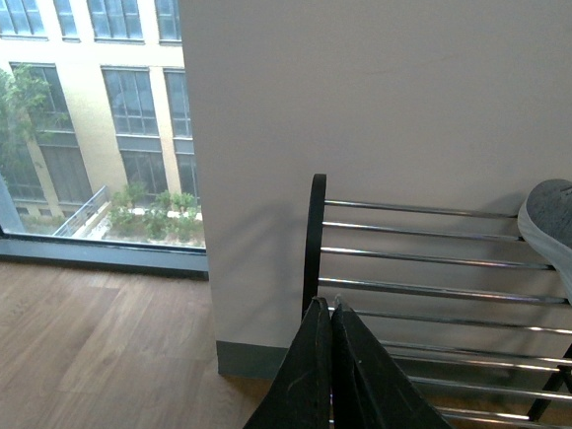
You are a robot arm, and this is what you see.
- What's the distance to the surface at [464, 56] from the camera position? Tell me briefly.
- Measured from the camera, the surface at [464, 56] is 47 cm away.
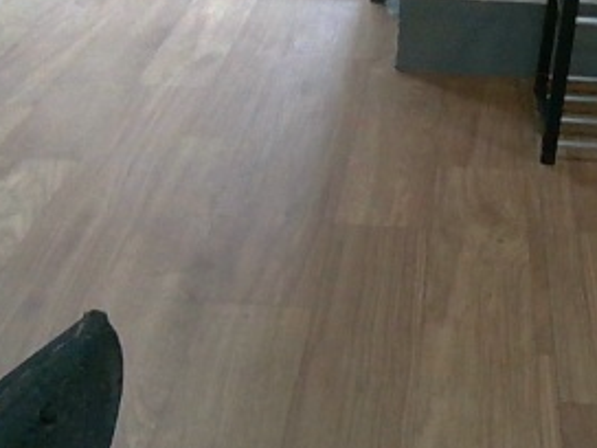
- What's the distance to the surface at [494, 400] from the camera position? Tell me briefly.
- Measured from the camera, the surface at [494, 400] is 74 cm away.
